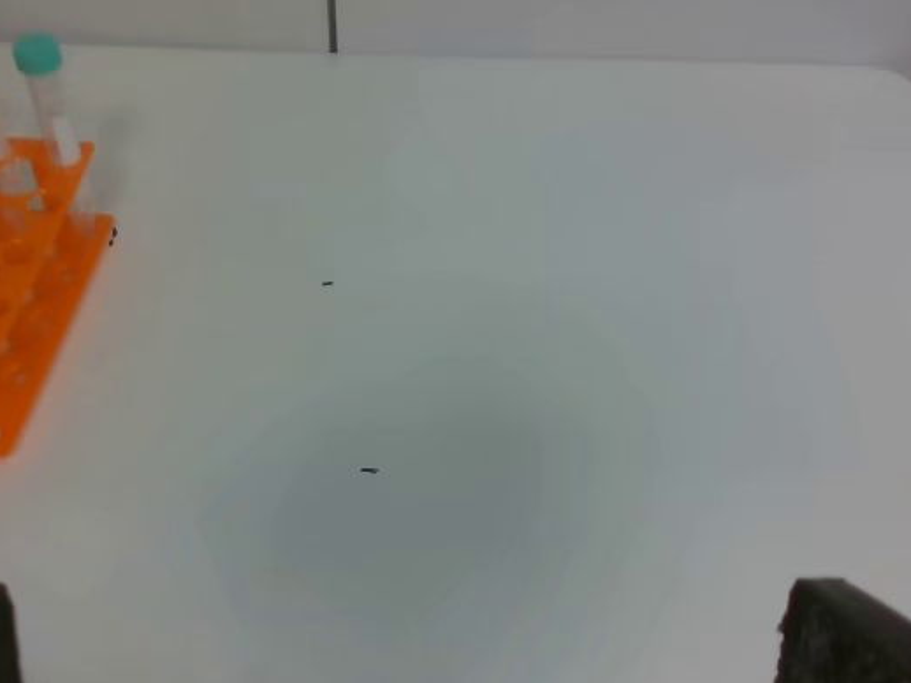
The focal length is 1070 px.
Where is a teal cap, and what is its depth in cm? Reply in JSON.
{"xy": [36, 50], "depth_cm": 47.9}
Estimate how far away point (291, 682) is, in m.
0.405
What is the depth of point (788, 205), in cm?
58.2
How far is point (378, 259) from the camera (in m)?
0.557
